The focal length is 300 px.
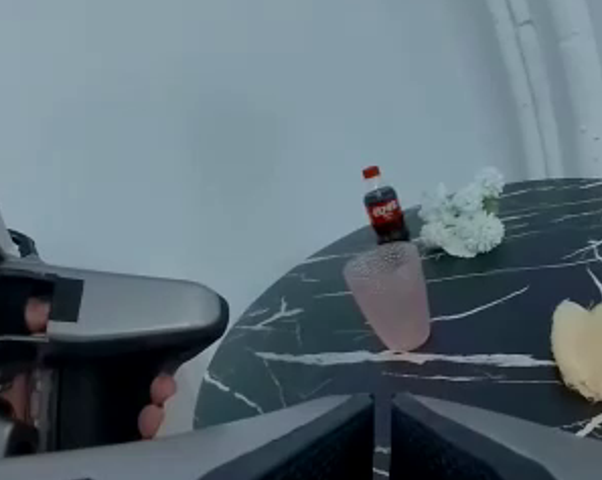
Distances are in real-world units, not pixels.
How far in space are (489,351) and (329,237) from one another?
0.729m

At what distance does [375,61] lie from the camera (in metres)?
0.850

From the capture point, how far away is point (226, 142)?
861 millimetres

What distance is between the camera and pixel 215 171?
0.874m

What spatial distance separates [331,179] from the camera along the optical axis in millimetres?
913

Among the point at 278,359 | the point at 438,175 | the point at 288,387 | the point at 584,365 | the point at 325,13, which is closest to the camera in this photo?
the point at 584,365

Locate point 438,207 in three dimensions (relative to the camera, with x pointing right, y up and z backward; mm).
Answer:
(204, 50, -424)

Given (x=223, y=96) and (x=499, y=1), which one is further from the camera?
(x=223, y=96)

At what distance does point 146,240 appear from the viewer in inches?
35.04

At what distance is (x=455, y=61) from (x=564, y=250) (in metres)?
0.856

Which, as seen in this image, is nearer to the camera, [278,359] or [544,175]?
[278,359]

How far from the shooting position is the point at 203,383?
40.8cm

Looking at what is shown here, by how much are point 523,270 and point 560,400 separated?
0.201 metres

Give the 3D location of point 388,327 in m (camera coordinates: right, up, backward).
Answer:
(0.083, -0.086, -0.285)

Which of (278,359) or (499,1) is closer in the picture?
(278,359)

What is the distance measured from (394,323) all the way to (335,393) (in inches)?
3.64

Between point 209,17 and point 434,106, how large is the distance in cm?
73.7

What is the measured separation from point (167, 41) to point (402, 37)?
70.0cm

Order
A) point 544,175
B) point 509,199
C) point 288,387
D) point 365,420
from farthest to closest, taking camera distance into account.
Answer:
point 544,175, point 509,199, point 288,387, point 365,420

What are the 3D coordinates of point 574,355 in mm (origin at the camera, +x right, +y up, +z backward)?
(194, -87, -157)

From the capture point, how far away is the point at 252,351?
0.434m

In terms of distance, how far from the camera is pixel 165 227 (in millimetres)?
890

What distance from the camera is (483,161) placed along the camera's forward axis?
941mm
